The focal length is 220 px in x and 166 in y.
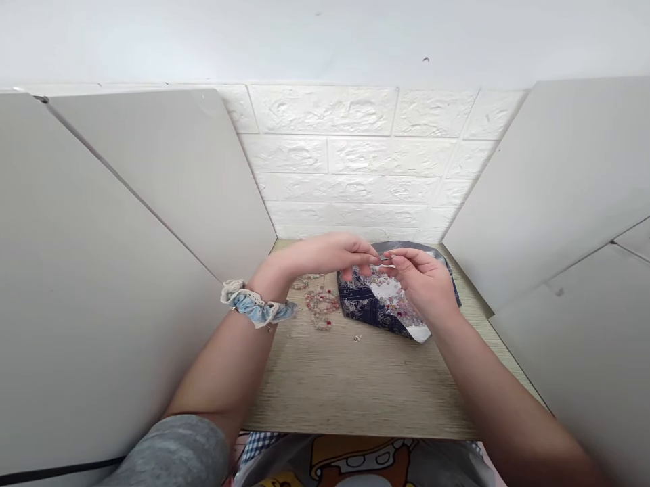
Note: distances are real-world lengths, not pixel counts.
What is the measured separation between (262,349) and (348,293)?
6.74 inches

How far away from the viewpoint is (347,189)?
40.0cm

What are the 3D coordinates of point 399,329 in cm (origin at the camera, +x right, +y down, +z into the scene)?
(10.6, 16.3, 29.8)

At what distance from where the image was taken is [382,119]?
11.77 inches

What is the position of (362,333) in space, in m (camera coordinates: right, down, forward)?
(0.058, 0.179, 0.320)

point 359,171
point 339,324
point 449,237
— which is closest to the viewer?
point 339,324

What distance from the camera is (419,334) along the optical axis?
286mm

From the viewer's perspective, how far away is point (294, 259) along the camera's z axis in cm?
20.0

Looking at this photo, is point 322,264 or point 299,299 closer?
point 322,264

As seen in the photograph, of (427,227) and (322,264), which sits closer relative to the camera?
(322,264)

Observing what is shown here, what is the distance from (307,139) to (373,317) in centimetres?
37.7

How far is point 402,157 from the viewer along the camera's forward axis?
13.37 inches

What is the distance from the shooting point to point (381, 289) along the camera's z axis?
1.280ft

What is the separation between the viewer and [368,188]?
1.296 ft

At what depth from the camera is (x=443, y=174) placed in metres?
0.355

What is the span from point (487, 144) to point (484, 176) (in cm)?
6.0

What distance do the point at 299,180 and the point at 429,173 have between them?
0.229m

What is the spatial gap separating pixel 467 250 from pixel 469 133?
24.9 centimetres

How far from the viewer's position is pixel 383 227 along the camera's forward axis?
47.5 cm

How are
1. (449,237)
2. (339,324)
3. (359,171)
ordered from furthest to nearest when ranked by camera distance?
(449,237) > (359,171) > (339,324)

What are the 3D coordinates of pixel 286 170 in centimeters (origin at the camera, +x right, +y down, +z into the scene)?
(-6.4, -16.9, 38.2)

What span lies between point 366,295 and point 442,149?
32.4 cm
